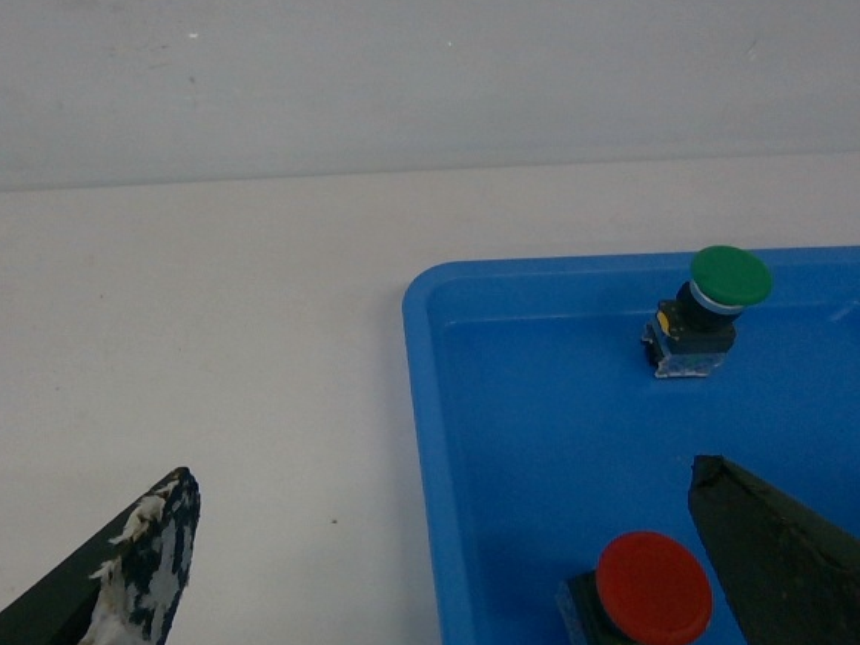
For the green-capped button at pixel (x=730, y=276) to end up horizontally centred in the image, which way sideways does it need to move? Left
if the fingers only open to 3 inches, is the green-capped button at pixel (x=730, y=276) narrow enough for them? Yes
Camera directions only: what left/right, up/down and forward/back move takes the red-capped button at pixel (x=654, y=589) to the green-capped button at pixel (x=730, y=276)? In inches, please. Right: 2.9 inches, up: 4.5 inches, forward: 3.5 inches
